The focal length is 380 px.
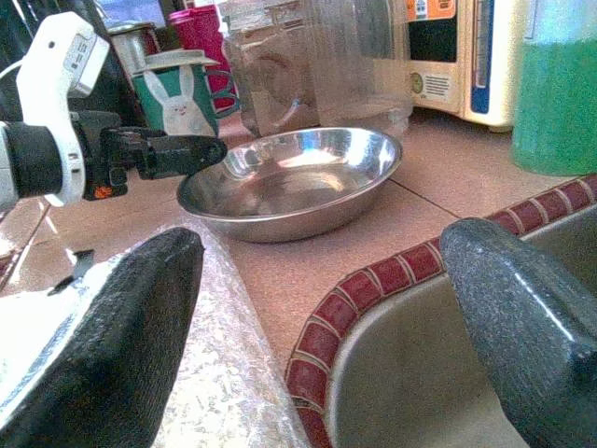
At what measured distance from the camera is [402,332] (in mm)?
199

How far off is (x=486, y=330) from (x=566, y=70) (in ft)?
0.696

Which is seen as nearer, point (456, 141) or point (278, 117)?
point (456, 141)

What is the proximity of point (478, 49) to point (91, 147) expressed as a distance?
10.92 inches

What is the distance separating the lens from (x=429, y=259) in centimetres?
20.4

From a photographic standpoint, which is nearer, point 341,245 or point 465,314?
point 465,314

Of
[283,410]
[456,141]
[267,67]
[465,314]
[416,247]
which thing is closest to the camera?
[465,314]

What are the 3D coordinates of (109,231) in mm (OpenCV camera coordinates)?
(-151, 12, 301)

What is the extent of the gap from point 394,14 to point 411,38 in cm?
2.6

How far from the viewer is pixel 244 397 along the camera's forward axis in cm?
12.3

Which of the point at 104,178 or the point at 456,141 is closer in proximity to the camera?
the point at 104,178

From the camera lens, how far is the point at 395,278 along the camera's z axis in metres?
0.196

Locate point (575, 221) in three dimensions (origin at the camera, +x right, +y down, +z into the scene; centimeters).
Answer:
(16.9, 0.3, 22.7)

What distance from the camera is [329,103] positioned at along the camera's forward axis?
1.243ft

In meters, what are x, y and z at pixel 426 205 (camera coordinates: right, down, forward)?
(0.085, -0.008, 0.246)

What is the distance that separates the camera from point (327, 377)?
15.7 centimetres

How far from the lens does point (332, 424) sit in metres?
0.143

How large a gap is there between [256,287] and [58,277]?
5.74 inches

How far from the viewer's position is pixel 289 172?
1.082 feet

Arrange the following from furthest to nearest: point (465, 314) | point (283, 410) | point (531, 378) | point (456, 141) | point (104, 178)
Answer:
point (456, 141), point (104, 178), point (283, 410), point (465, 314), point (531, 378)

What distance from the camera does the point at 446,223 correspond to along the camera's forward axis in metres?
0.225

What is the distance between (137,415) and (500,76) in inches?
11.73

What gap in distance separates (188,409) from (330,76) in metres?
0.321
